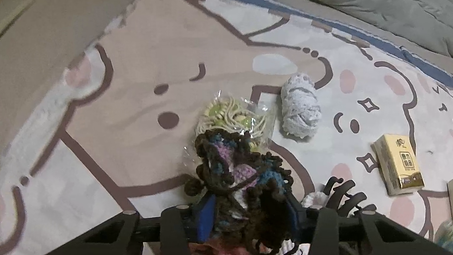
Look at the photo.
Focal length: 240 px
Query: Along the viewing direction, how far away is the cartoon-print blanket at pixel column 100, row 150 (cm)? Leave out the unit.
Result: 22.9
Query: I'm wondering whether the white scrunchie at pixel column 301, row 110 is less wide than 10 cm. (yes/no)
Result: Yes
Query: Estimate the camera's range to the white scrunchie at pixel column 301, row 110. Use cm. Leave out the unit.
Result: 26.7
